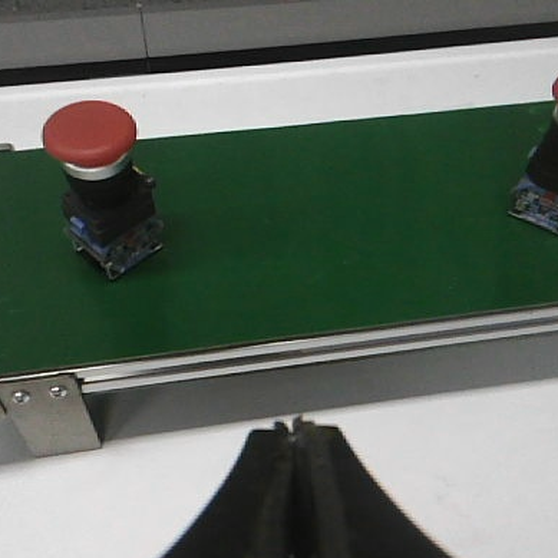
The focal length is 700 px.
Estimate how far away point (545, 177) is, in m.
0.340
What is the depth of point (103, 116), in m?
0.288
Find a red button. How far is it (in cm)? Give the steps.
Position in the image: (92, 132)
Opposite edges: (43, 134), (135, 134)
Span in the image = 135 − 43 = 92 px
Actual span ≈ 3.6 cm
Depth = focal length × actual span ÷ span in the image = 700 × 3.6 ÷ 92 = 27.4 cm
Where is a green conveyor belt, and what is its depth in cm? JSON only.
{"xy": [366, 223], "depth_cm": 36.1}
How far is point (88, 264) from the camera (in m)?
0.342
